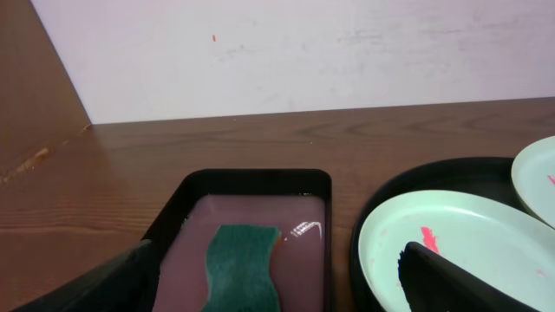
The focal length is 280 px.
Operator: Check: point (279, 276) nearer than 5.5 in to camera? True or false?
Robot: False.
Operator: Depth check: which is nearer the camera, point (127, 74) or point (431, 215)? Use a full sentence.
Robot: Checking point (127, 74) against point (431, 215), the one with less depth is point (431, 215).
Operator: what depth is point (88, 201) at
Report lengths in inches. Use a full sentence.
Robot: Relative to the camera, point (88, 201) sits at a depth of 16.4 in.
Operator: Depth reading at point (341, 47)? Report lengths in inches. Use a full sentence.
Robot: Relative to the camera, point (341, 47) sits at a depth of 21.1 in.
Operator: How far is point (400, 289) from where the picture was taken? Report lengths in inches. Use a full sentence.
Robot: The distance from the camera to point (400, 289) comes out to 9.7 in.
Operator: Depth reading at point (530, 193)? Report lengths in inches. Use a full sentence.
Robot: The scene depth at point (530, 193) is 11.9 in.
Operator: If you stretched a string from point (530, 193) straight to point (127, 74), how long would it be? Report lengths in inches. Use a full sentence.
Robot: The 3D distance between point (530, 193) and point (127, 74) comes to 28.3 in.
